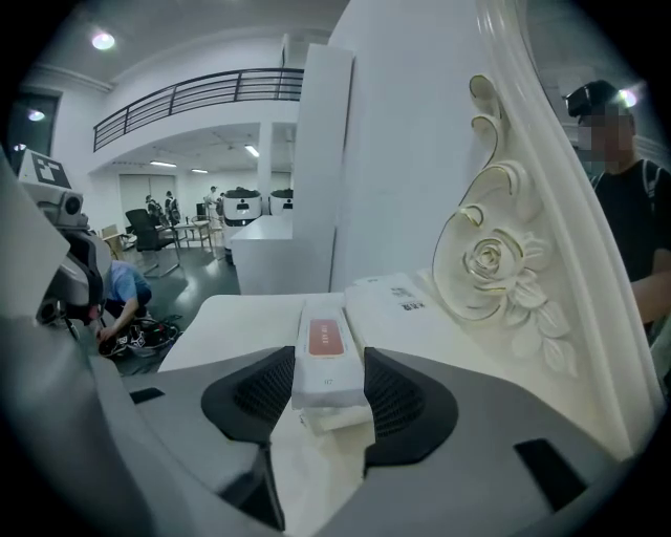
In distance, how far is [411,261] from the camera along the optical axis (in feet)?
0.931

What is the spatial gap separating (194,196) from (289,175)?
9.746 feet

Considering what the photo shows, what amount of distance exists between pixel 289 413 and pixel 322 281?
866 millimetres

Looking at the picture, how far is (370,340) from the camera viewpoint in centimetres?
15.7

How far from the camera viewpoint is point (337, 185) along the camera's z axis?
30.42 inches

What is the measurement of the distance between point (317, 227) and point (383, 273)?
0.555 meters

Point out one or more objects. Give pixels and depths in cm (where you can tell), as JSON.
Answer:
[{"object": "red label", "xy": [327, 351]}, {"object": "flat white printed carton", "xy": [404, 299], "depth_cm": 21.4}]

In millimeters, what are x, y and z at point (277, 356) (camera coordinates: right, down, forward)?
(-32, 49, 81)

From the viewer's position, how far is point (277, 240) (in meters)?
0.845

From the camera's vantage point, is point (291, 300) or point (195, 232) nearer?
point (291, 300)

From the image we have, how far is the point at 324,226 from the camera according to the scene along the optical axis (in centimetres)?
85.8

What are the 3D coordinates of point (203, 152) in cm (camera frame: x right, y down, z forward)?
(-329.4, -298.2, 276.5)

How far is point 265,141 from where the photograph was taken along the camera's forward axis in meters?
2.150

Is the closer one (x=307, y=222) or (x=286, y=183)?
(x=307, y=222)

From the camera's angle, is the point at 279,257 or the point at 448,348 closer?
the point at 448,348

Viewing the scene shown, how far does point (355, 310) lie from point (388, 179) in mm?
355

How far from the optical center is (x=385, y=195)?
393 mm

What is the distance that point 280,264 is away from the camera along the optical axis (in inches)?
35.78
